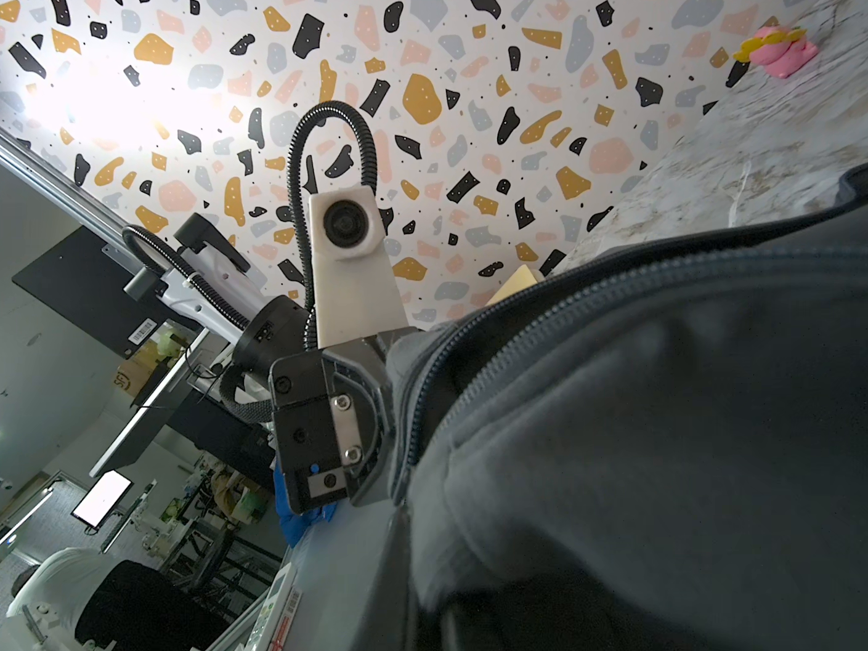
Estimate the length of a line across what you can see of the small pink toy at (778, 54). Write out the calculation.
Actual size ≈ 5.6 cm
Opposite edges: (759, 30), (792, 73)
Apparent size = √((792 − 759)² + (73 − 30)²) = 54 px
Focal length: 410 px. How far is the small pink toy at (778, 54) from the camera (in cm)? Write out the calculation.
Distance from the camera = focal length × actual size / apparent size = 410 × 5.6 / 54 = 42.5 cm
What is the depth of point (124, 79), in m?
0.646
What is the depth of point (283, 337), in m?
0.274
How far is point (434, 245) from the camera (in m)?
0.698
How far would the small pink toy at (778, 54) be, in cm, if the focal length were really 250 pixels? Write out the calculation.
Distance from the camera = focal length × actual size / apparent size = 250 × 5.6 / 54 = 25.9 cm
